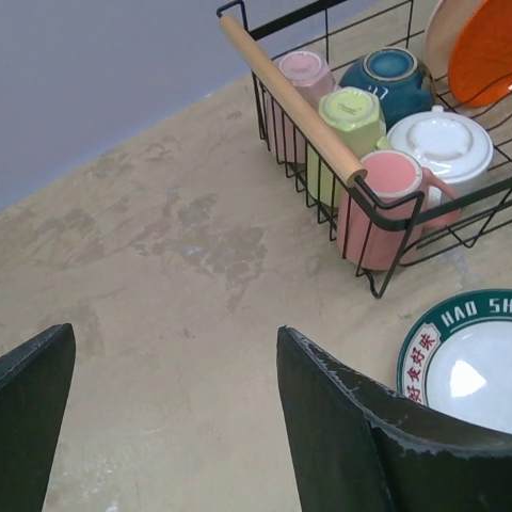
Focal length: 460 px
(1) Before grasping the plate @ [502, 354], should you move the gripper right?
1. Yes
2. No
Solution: 1
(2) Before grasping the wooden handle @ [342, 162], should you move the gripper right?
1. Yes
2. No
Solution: 1
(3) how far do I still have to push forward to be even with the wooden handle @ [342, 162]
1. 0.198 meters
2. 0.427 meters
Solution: 1
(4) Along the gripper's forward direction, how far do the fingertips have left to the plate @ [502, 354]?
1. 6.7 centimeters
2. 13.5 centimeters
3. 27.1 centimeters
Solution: 2
